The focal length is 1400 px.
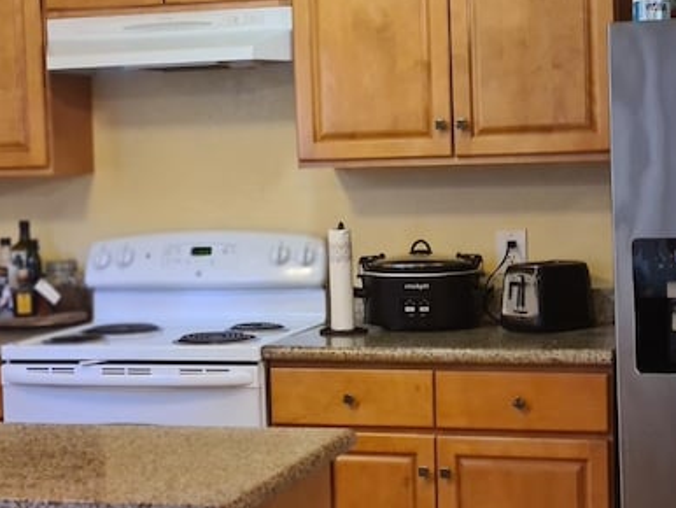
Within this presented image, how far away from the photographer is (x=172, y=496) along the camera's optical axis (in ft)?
5.79

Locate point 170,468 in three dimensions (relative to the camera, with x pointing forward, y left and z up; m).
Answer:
(1.92, 0.23, -0.29)

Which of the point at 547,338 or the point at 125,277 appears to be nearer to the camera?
the point at 547,338

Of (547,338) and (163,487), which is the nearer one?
(163,487)

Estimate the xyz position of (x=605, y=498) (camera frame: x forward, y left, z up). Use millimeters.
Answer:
(3402, -654, -598)

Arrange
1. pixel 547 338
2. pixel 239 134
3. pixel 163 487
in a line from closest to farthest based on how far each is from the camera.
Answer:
pixel 163 487 → pixel 547 338 → pixel 239 134

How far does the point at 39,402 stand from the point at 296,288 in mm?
842

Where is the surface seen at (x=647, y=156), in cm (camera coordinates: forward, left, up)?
(315, -70, 22)

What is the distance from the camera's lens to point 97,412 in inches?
148

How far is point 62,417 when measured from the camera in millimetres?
3794

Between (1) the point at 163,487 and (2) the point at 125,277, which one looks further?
(2) the point at 125,277

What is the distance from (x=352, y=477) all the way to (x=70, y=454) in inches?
64.1

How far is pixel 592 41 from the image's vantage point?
3626mm

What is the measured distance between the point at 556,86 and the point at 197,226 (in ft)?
4.21

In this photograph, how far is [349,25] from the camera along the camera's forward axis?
12.6 feet

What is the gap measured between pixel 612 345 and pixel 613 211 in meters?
0.44

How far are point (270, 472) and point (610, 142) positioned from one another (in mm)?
1784

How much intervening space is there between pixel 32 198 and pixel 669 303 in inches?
88.1

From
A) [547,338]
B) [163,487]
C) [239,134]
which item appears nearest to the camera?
[163,487]

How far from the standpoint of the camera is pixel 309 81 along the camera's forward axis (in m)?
3.87

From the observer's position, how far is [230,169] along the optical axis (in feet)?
14.2

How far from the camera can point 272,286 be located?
4199 mm

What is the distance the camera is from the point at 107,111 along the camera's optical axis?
4421 mm
